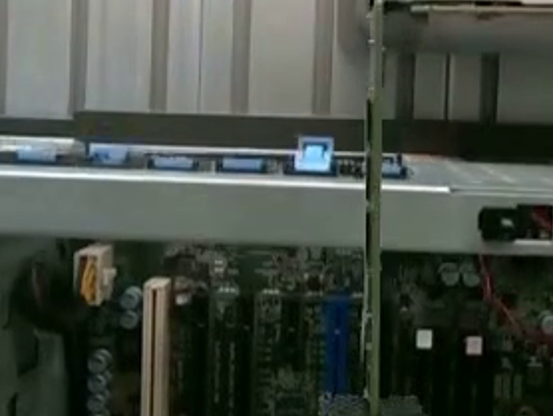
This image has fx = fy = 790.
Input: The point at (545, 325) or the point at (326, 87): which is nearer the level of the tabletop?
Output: the point at (326, 87)
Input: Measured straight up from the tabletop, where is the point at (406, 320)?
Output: 20 millimetres
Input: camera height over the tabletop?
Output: 376 millimetres
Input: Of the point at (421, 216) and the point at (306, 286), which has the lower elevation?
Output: the point at (306, 286)
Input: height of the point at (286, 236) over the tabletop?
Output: 169 millimetres
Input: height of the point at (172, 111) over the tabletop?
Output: 0 millimetres
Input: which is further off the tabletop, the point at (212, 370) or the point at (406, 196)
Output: the point at (406, 196)
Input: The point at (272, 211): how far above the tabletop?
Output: 169 millimetres
